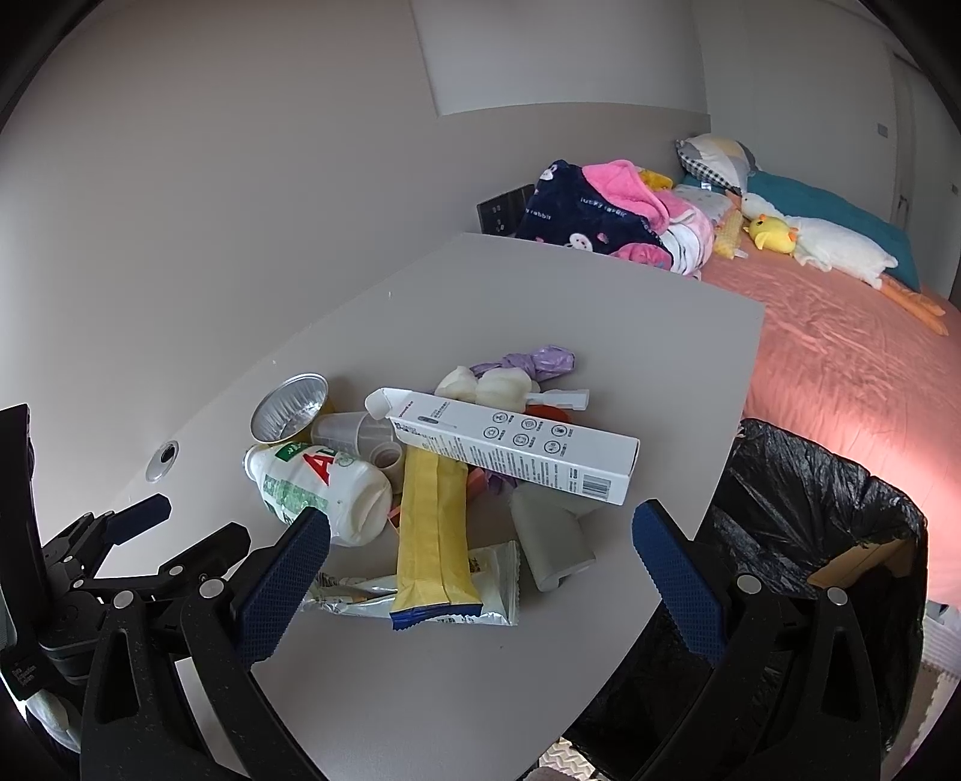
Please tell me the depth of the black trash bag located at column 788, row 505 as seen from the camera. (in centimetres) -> Its depth is about 32.3 centimetres.
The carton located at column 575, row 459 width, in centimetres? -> It's about 3.4 centimetres across.
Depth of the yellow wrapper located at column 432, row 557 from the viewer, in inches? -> About 6.4 inches from the camera.
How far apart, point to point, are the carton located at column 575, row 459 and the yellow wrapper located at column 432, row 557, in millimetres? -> My estimate is 83 millimetres.
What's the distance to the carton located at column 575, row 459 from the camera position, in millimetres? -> Roughly 173 millimetres from the viewpoint.
